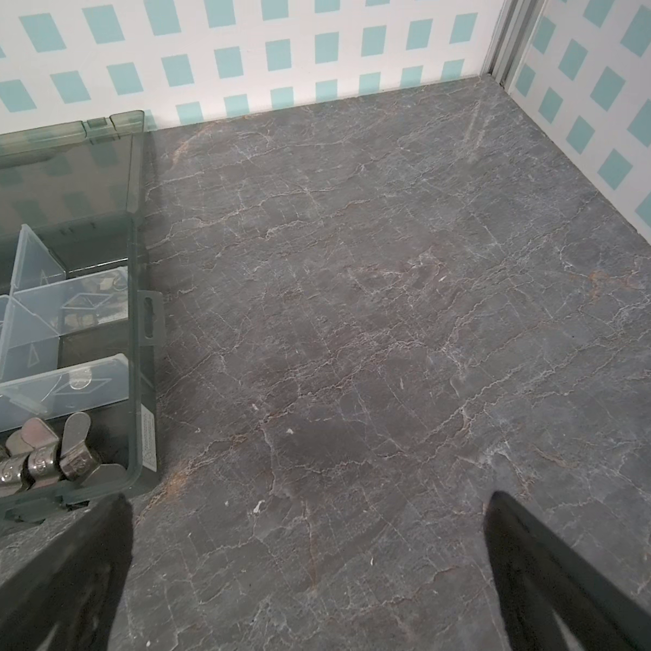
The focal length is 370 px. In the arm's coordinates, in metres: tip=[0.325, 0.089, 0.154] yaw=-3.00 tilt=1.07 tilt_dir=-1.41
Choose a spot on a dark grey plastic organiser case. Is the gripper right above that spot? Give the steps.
Dark grey plastic organiser case: at (142, 315)
Going straight down, the gripper lands at: (316, 552)
Offset right in the image ≈ -0.112 m
Offset up in the image ≈ 0.125 m
Image right, in the arm's axes = (cos(yaw), sin(yaw)) = (cos(-3.00), sin(-3.00)) = (-0.990, -0.141)
Image up, in the arm's axes = (-sin(yaw), cos(yaw)) = (0.141, -0.990)
Move = offset right · image right + offset up · image up = -0.112 · (-0.990, -0.141) + 0.125 · (0.141, -0.990) = (0.129, -0.108) m
New position = tip + move = (0.325, 0.089) + (0.129, -0.108) = (0.454, -0.019) m
Length of the move = √(0.129² + (-0.108)²) = 0.168 m
Lined up (within 0.02 m)? 0.168 ≥ 0.02, so no
